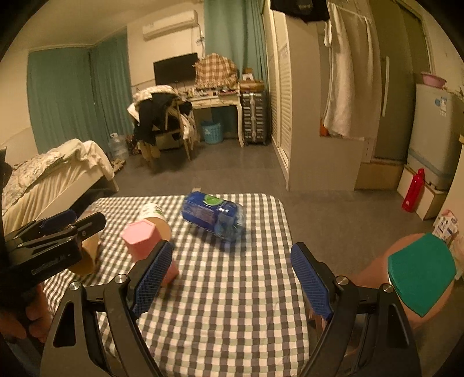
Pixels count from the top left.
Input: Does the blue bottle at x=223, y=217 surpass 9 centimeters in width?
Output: No.
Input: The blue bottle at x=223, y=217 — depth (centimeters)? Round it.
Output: ~29 centimeters.
